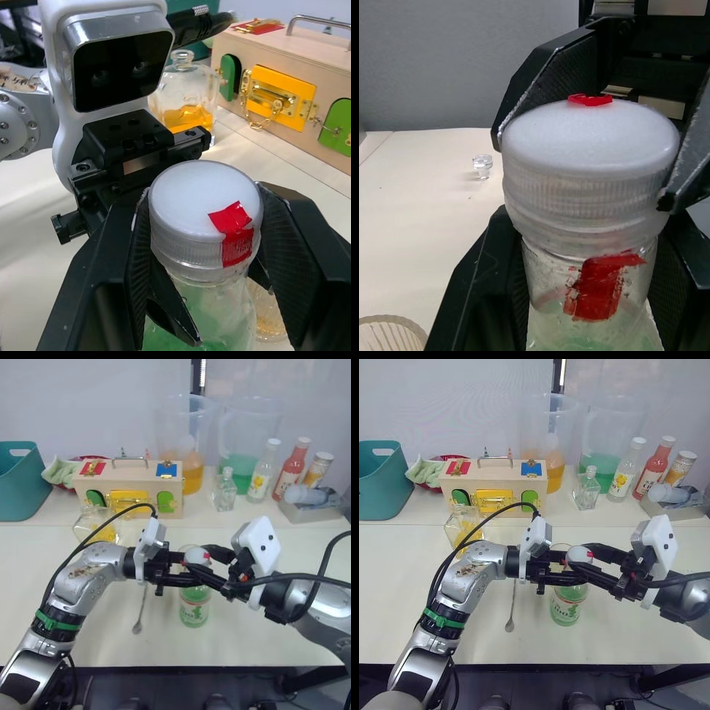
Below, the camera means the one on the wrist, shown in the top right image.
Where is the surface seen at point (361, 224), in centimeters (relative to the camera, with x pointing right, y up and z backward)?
(-20.1, -5.8, -34.7)

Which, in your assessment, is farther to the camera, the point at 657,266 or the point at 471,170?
the point at 471,170

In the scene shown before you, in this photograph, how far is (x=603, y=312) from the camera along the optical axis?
0.210ft

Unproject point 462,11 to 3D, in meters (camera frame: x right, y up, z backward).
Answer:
(-0.133, 0.304, -0.537)

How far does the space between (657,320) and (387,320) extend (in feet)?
0.420

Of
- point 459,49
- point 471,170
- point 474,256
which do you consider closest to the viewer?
point 474,256

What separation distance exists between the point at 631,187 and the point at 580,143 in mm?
13

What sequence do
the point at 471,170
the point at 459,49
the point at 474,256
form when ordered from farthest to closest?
1. the point at 459,49
2. the point at 471,170
3. the point at 474,256

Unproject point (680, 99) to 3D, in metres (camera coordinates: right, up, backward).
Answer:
(0.054, 0.028, -0.103)

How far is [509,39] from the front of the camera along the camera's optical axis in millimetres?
551

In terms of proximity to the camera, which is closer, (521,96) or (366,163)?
(521,96)

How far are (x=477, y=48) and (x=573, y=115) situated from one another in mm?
563

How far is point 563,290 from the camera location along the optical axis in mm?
64

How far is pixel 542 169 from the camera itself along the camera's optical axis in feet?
0.176

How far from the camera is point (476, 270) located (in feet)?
0.199

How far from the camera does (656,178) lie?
53 mm

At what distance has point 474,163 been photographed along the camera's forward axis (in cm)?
42.4

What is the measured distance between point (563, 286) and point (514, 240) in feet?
0.049

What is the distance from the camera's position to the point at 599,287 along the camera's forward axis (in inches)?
2.37

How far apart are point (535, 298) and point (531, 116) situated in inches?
1.74

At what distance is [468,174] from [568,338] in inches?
15.07

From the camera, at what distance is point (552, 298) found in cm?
6.7

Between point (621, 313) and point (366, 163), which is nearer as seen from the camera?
point (621, 313)
